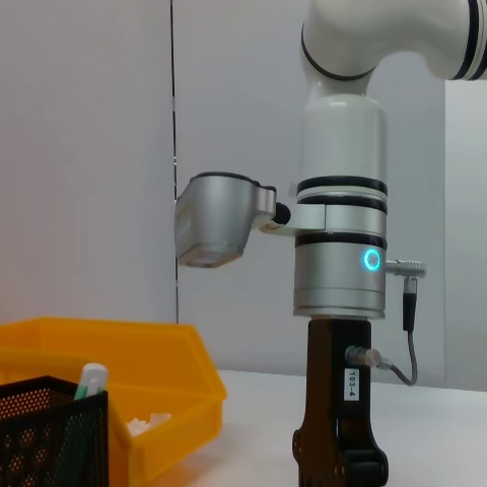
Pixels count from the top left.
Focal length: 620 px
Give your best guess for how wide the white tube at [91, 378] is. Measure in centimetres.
1.6 cm

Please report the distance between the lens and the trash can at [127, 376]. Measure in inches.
23.3 in

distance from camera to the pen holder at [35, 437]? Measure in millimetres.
353 mm

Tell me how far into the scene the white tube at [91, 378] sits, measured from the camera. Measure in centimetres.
38.6 cm

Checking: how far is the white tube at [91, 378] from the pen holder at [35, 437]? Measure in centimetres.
4.7 cm

